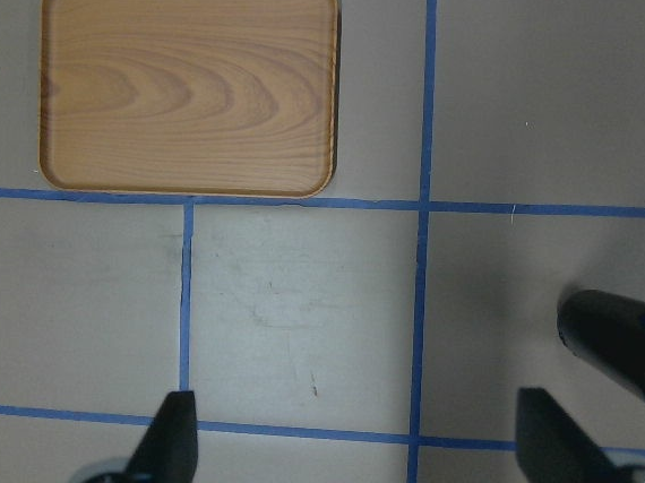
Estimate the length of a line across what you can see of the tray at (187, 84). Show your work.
Physical size ≈ 30.9 cm
Opposite edges: (41, 83), (335, 87)
Apparent size = sqrt((335 - 41)^2 + (87 - 83)^2) = 294 px
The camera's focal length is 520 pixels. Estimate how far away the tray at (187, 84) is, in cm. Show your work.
Distance = focal length * physical size / apparent size = 520 * 30.9 / 294 = 54.7 cm
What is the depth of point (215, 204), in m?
0.54
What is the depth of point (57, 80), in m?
0.55
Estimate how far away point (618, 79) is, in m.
0.50
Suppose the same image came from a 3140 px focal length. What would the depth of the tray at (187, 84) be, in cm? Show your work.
Distance = focal length * physical size / apparent size = 3140 * 30.9 / 294 = 330.0 cm
